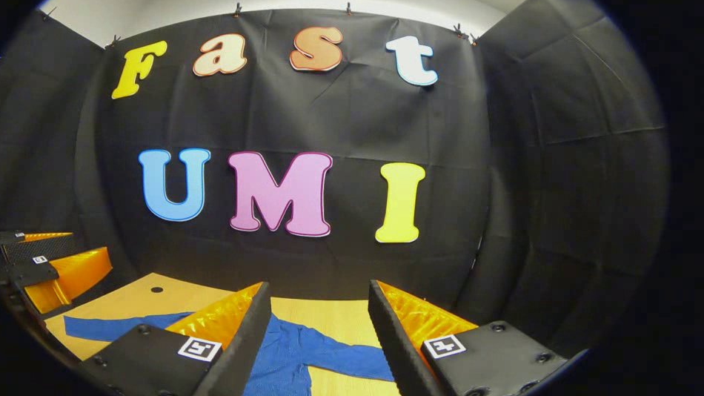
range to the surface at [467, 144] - 85.3 centimetres.
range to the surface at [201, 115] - 72.5 centimetres.
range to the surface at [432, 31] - 82.0 centimetres.
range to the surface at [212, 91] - 71.9 centimetres.
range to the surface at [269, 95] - 74.4 centimetres.
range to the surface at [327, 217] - 81.1 centimetres.
